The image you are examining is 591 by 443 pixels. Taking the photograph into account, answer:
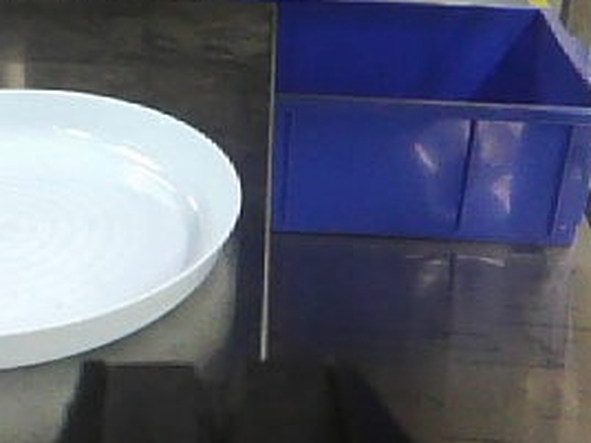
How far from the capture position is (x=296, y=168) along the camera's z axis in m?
1.163

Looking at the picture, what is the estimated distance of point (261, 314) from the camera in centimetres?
36.6

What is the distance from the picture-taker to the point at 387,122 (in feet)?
3.741

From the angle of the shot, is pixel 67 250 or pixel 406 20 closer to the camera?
pixel 67 250

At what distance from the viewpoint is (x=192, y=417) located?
10.3 centimetres

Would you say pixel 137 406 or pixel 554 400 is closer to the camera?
pixel 137 406

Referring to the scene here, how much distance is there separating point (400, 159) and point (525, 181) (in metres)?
0.127

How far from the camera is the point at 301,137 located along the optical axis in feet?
3.705

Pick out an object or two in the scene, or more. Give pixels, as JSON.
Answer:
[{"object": "low blue bin", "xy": [433, 113]}]

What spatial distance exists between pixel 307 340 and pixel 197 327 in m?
0.738

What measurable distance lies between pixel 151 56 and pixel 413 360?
0.588 m

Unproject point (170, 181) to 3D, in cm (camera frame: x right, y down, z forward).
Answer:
(-4.9, -1.6, 42.9)

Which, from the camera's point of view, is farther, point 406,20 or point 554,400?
point 406,20

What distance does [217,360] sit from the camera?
13.51 inches

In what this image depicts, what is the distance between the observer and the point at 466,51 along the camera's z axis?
133.9cm

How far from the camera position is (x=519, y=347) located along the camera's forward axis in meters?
1.080

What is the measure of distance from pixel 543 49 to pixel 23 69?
85.3 centimetres

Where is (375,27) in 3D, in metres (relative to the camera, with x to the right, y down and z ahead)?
(0.100, -0.241, 1.345)
